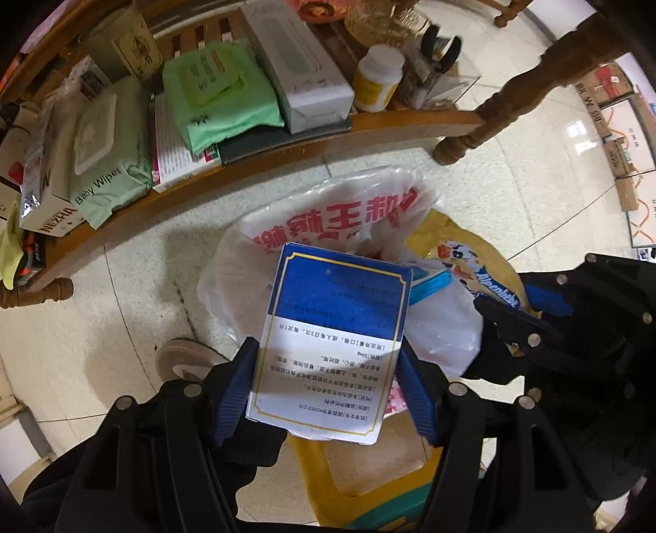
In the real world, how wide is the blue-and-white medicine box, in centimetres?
about 5.9 centimeters
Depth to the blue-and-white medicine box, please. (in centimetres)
about 10.4 centimeters
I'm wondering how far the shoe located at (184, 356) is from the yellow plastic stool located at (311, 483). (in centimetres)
about 28.5 centimeters
